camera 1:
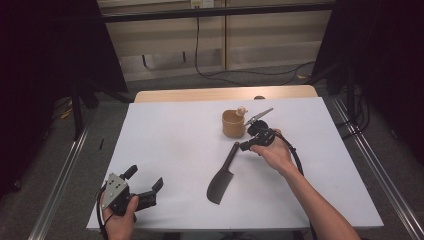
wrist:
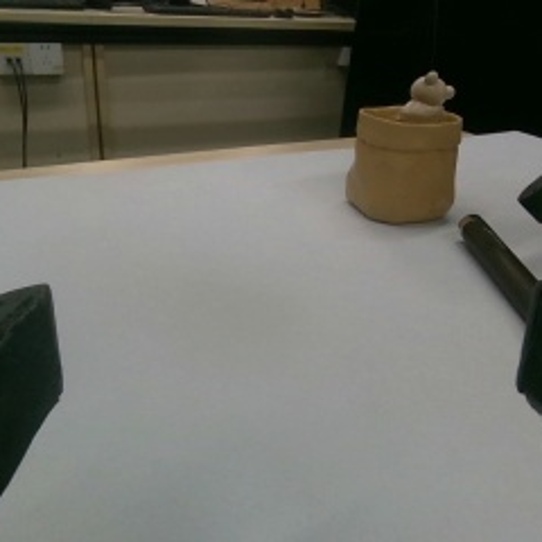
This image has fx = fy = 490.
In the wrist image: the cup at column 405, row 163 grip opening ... 7.5 cm
